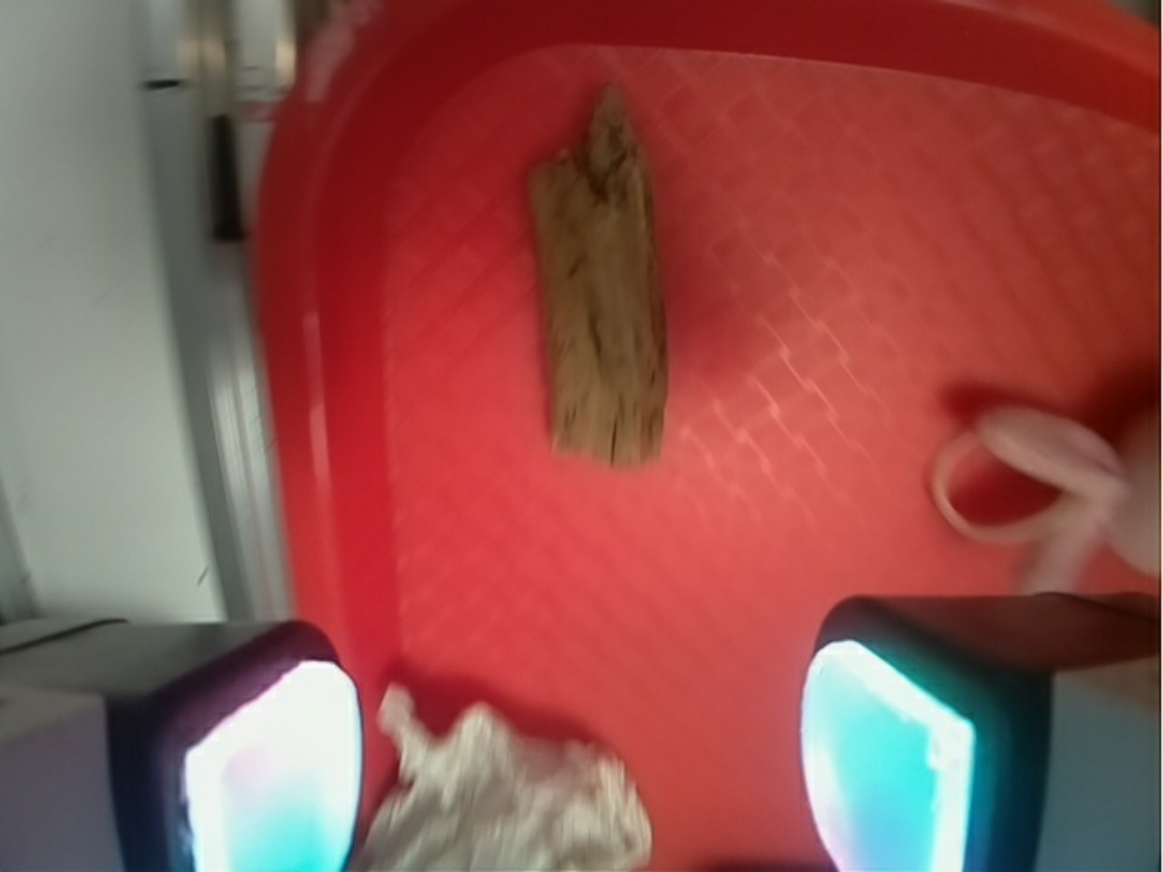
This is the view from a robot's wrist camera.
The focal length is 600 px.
Q: Determine the length of the wood chip at (600, 287). (in meters)
A: About 0.065 meters.
Q: please estimate depth for the crumpled white tissue at (509, 800)
(in meters)
A: About 0.141 meters.
Q: What's the depth to the wood chip at (600, 287) in meters?
A: About 0.112 meters.
